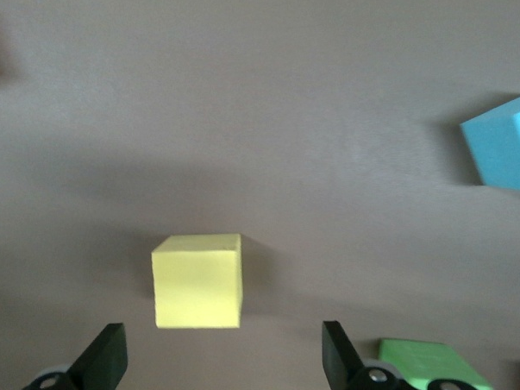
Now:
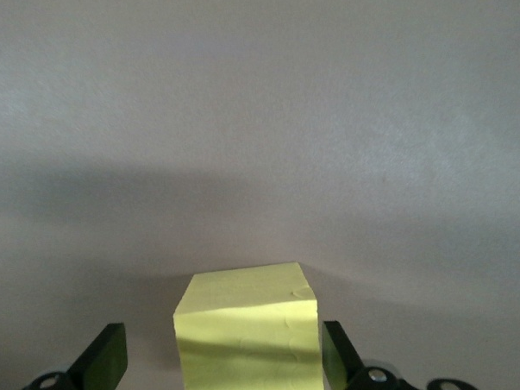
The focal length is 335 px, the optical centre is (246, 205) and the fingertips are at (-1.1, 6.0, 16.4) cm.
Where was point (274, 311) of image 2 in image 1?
[211, 255]
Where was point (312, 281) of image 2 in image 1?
[247, 246]
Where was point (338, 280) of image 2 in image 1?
[266, 248]
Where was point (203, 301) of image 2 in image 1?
[171, 247]
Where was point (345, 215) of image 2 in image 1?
[274, 204]
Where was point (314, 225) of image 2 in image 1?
[253, 209]
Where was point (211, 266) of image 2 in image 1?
[183, 231]
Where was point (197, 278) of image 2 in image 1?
[172, 237]
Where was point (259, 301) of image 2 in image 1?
[204, 249]
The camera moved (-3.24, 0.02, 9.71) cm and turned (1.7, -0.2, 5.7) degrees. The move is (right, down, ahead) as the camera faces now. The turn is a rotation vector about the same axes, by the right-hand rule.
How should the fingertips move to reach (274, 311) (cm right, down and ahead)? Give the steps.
Same point in image 1: (211, 255)
Lens distortion: small
Corrected for the turn = (211, 255) rotated by (-1.7, 0.2, -5.7) degrees = (218, 268)
Shift in x = 218 - 274 = -56 px
Pixels from centre = 218 - 246 = -28 px
Depth = (focal length · move right - pixels from centre · move ahead) / shift = (335 · (-3.24) - (-28) · 9.71) / (-56) = (-1085.4 - (-271.88)) / (-56) = -813.52 / (-56) = 14.5 cm
Right of the camera = (x - centre x) · depth / focal length = (274 - 246) · 14.5 / 335 = 1.2 cm
Down from the camera = (y - centre y) · depth / focal length = (311 - 205) · 14.5 / 335 = 4.6 cm
Offset = (right, down, depth) - fingertips = (1.2, 4.6, 14.5) - (-1.1, 6.0, 16.4) = (2.3, -1.4, -1.9) cm
Between the fingers? maybe
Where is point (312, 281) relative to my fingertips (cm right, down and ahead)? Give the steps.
Same point in image 1: (247, 246)
Lens distortion: small
Corrected for the turn = (247, 246) rotated by (-1.7, 0.2, -5.7) degrees = (253, 256)
Shift in x = 253 - 312 = -59 px
Pixels from centre = 253 - 246 = 7 px
Depth = (focal length · move right - pixels from centre · move ahead) / shift = (335 · (-3.24) - 7 · 9.71) / (-59) = (-1085.4 - 67.97) / (-59) = -1153.37 / (-59) = 19.5 cm
Right of the camera = (x - centre x) · depth / focal length = (312 - 246) · 19.5 / 335 = 3.8 cm
Down from the camera = (y - centre y) · depth / focal length = (281 - 205) · 19.5 / 335 = 4.4 cm
Offset = (right, down, depth) - fingertips = (3.8, 4.4, 19.5) - (-1.1, 6.0, 16.4) = (4.9, -1.6, 3.1) cm
Between the fingers? no
